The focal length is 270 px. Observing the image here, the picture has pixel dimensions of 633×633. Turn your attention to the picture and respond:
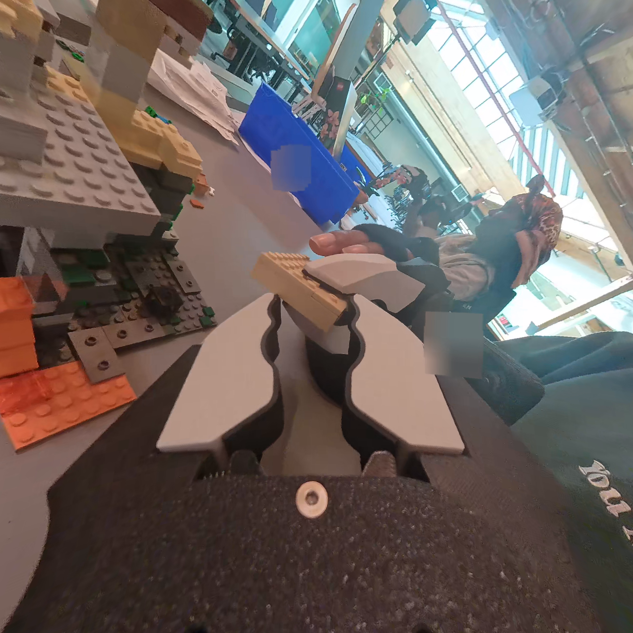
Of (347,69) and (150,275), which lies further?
(347,69)

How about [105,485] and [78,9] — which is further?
[78,9]

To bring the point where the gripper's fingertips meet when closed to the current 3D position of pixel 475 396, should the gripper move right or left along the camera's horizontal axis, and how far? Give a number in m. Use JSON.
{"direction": "right", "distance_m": 0.046}

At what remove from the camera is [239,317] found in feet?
0.346

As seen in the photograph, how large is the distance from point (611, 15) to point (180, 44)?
16.597 feet

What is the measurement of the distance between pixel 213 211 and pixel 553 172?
6.789m

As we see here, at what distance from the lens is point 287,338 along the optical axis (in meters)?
0.289

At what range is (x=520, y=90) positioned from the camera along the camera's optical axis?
3.448 meters

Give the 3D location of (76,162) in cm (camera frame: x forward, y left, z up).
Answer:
(9.7, 8.7, 5.6)

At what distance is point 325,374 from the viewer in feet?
0.917

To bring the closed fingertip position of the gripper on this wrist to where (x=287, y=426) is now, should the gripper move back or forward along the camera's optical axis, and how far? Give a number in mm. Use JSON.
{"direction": "forward", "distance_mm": 80}

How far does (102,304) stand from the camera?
0.553 ft

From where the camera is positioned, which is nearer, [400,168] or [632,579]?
[632,579]

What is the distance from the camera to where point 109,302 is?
0.171m

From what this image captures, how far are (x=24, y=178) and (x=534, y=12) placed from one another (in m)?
5.493

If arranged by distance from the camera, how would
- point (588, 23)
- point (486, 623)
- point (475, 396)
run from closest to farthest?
1. point (486, 623)
2. point (475, 396)
3. point (588, 23)

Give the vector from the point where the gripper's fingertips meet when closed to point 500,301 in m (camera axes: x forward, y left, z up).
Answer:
(0.844, -0.685, 0.048)

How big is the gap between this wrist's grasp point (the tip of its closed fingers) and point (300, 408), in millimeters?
140

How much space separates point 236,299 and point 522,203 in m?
1.135

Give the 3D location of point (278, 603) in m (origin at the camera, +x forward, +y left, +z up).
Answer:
(0.038, 0.005, -0.041)

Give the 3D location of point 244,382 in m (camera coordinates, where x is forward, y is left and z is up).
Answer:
(0.078, 0.021, -0.019)

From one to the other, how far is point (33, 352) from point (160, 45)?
152mm

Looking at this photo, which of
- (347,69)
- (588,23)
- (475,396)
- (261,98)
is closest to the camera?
(475,396)

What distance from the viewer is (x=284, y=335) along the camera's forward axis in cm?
28.9

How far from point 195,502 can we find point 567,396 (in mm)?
360

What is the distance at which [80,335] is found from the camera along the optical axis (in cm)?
14.8

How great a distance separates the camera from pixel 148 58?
0.119 m
